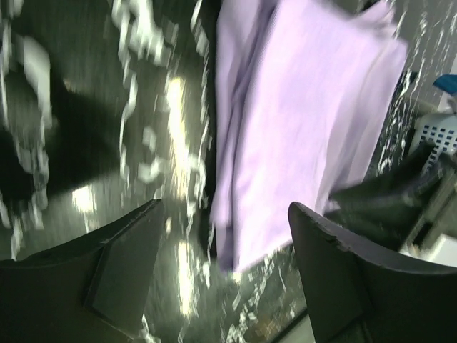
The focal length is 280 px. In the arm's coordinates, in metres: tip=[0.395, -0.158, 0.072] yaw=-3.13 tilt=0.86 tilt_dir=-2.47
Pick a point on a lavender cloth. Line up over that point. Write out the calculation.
Lavender cloth: at (315, 88)
Spot straight below the gripper: (166, 177)
Offset right in the image ≈ 0.123 m
Offset up in the image ≈ 0.055 m
Image right, in the arm's axes = (cos(yaw), sin(yaw)) = (cos(-3.13), sin(-3.13)) = (-1.000, -0.012)
Image up, in the arm's axes = (-sin(yaw), cos(yaw)) = (0.012, -1.000)
Move = offset right · image right + offset up · image up = 0.123 · (-1.000, -0.012) + 0.055 · (0.012, -1.000) = (-0.122, -0.056) m
New position = tip + move = (0.395, -0.158) + (-0.122, -0.056) = (0.273, -0.214) m
Length of the move = √((-0.122)² + (-0.056)²) = 0.134 m
Already lined up (within 0.02 m)? 0.134 ≥ 0.02, so no
